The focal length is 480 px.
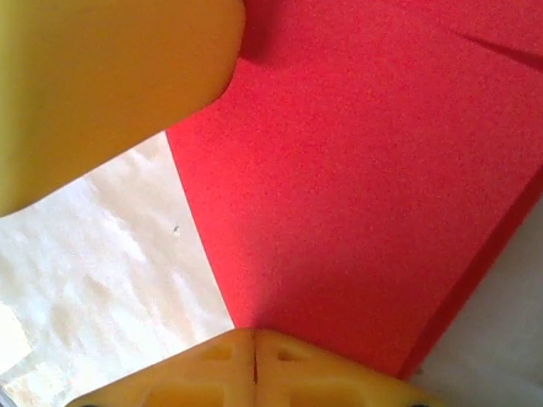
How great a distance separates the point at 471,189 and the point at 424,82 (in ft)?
0.049

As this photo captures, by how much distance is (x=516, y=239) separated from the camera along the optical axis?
63 mm

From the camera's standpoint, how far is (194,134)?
8.9 cm

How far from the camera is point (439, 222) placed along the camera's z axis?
0.217ft

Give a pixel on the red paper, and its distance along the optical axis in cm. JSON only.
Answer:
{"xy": [385, 156], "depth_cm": 6.8}

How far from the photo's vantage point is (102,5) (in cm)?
4.5

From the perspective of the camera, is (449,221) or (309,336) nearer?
(449,221)

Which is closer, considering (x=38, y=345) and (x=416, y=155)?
(x=416, y=155)

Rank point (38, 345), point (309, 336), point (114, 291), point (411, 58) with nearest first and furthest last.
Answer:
point (411, 58)
point (309, 336)
point (114, 291)
point (38, 345)

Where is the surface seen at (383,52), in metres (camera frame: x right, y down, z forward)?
(0.015, -0.020, 0.064)

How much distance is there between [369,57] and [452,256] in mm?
29

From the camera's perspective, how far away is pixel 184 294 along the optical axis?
10.6 centimetres

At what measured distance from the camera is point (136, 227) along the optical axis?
11.0 cm

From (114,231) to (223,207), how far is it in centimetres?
4.0

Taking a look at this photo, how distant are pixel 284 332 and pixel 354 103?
44mm

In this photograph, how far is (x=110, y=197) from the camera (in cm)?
11.3

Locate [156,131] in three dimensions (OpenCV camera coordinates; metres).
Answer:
(-0.015, -0.010, 0.063)

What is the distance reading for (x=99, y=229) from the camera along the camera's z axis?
0.120 metres
